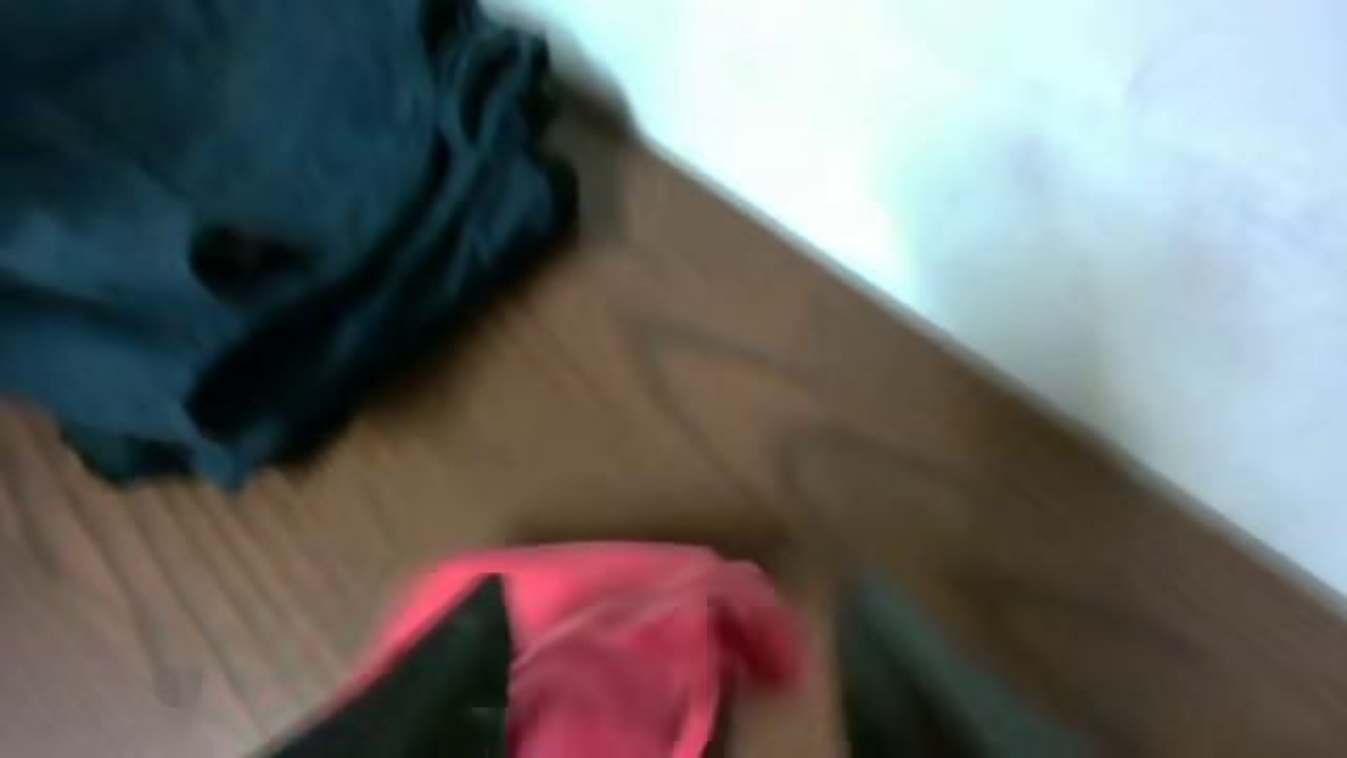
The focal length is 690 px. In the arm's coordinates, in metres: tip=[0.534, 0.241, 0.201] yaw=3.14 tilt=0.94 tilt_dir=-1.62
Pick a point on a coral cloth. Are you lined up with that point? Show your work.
Coral cloth: pixel (611, 630)
Where the gripper would land if lowered vertically: (633, 708)
Gap right in the image ≈ -0.009 m
Gap up in the image ≈ 0.026 m
Image right, in the arm's axes = (cos(yaw), sin(yaw)) = (cos(3.14), sin(3.14)) = (-1.000, 0.002)
Image up, in the arm's axes = (-sin(yaw), cos(yaw)) = (-0.002, -1.000)
Move = gap right * image right + gap up * image up = -0.009 * (-1.000, 0.002) + 0.026 * (-0.002, -1.000) = (0.009, -0.026) m
Goal = tip + move = (0.534, 0.241) + (0.009, -0.026) = (0.543, 0.215) m
Length of the move = sqrt(0.009^2 + (-0.026)^2) = 0.028 m
Lined up (within 0.02 m)? 0.028 >= 0.02, so no
